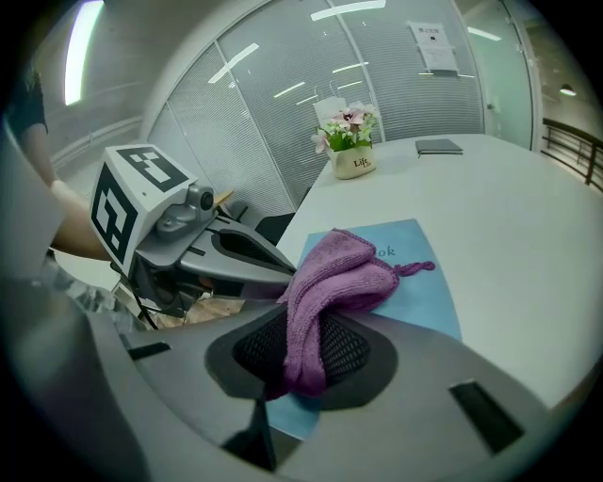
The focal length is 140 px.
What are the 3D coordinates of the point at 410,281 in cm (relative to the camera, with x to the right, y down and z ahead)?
(9.4, 3.9, 10.4)

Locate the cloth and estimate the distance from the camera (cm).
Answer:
[334,274], 10.4 cm

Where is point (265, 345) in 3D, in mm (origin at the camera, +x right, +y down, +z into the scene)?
(-21, 62, 69)

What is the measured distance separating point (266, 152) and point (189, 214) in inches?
63.25

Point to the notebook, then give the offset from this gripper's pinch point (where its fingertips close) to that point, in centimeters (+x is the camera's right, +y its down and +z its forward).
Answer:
(419, 281), offset (10.8, -1.4, -0.7)

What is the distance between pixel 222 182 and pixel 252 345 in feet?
7.263

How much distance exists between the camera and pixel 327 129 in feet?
0.943

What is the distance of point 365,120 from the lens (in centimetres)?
26.2

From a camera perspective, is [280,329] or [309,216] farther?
[309,216]

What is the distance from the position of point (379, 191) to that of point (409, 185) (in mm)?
63

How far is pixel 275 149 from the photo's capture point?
1361 millimetres

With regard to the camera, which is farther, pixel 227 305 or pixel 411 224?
pixel 227 305

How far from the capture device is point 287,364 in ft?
0.271

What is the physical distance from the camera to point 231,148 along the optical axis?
1.444 m

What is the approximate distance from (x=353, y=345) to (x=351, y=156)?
0.395 m

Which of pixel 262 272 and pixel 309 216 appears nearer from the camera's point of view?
pixel 262 272

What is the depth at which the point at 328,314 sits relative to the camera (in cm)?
8.4

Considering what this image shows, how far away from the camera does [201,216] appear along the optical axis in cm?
12.0

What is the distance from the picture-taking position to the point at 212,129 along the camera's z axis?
1.322 metres
